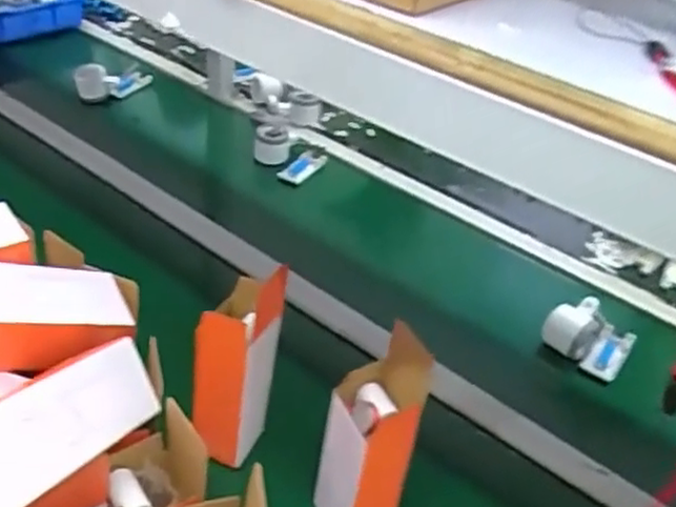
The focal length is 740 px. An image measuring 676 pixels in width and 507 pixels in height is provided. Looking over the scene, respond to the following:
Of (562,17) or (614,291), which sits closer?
(562,17)

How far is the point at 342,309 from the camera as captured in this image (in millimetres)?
974

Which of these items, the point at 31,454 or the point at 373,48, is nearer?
the point at 373,48

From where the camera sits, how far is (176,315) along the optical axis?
116.4 cm

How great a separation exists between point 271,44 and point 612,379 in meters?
0.71

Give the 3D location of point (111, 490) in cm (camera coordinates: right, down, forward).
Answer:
(-16.9, 17.7, 54.7)

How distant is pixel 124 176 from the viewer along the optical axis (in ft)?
4.03

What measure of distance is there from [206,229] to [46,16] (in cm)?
82.2

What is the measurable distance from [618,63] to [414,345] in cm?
33.2

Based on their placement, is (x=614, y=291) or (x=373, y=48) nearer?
(x=373, y=48)

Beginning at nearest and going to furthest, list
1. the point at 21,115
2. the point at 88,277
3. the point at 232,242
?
the point at 88,277
the point at 232,242
the point at 21,115

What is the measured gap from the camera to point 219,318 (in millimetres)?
677

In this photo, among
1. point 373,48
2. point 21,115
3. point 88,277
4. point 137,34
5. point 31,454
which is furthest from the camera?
point 137,34

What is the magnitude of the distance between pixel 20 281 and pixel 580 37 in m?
0.46

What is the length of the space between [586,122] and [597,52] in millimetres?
70

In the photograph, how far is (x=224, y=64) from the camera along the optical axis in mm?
1391

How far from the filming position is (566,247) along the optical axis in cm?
117.1

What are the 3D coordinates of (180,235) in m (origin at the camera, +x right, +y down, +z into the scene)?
(-0.244, -0.028, 1.134)

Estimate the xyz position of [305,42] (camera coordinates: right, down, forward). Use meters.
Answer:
(-0.018, -0.114, 0.399)

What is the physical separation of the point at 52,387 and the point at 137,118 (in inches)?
42.79

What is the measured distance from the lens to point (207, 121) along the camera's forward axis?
148.3 centimetres

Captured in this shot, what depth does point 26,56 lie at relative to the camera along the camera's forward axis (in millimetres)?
1561

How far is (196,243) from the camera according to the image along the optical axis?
3.653 feet
